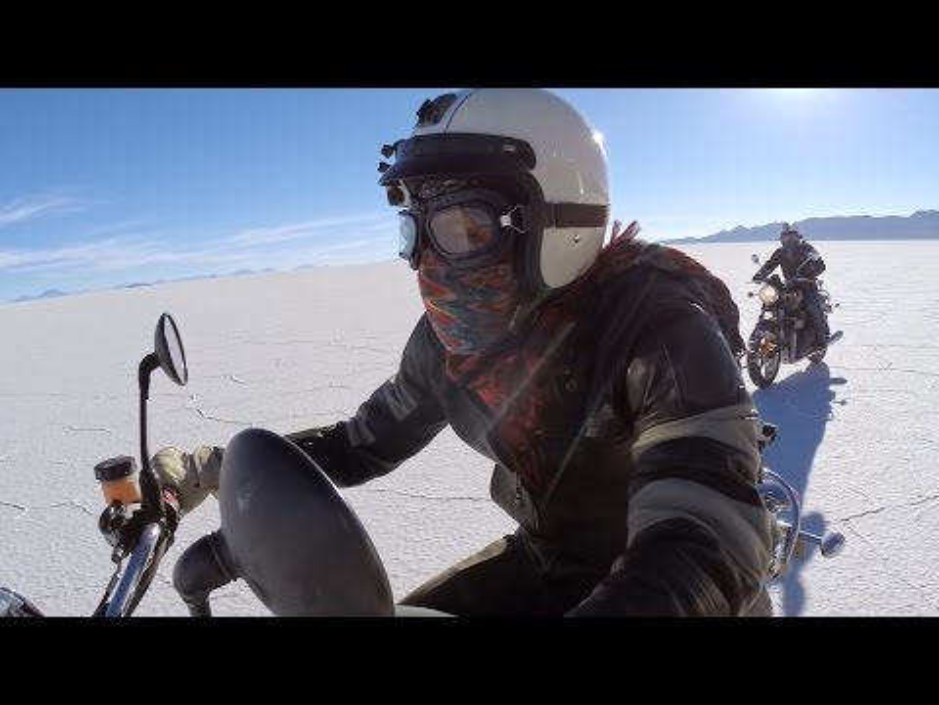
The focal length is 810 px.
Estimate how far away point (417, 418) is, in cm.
134.6
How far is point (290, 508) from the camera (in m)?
0.653
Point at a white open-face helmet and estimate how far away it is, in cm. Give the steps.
Position in the image: (521, 161)
Edges: (417, 112), (605, 228)
Apparent size = √((605 − 417)² + (228 − 112)²) = 221 px
Physical size ≈ 30.6 cm
Distance from the camera = focal length × physical size / apparent size = 810 × 30.6 / 221 = 112.2 cm
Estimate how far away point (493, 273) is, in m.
1.109
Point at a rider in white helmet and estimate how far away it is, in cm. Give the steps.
Position in the image: (556, 376)
Edges: (427, 106), (668, 611)
Apparent size = √((668 − 427)² + (611 − 106)²) = 560 px
Physical size ≈ 75.9 cm
Distance from the camera = focal length × physical size / apparent size = 810 × 75.9 / 560 = 109.8 cm
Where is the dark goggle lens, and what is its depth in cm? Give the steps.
Position in the image: (464, 230)
Edges: (429, 230), (497, 228)
Apparent size = √((497 − 429)² + (230 − 228)²) = 68 px
Physical size ≈ 9.4 cm
Distance from the camera = focal length × physical size / apparent size = 810 × 9.4 / 68 = 112.0 cm
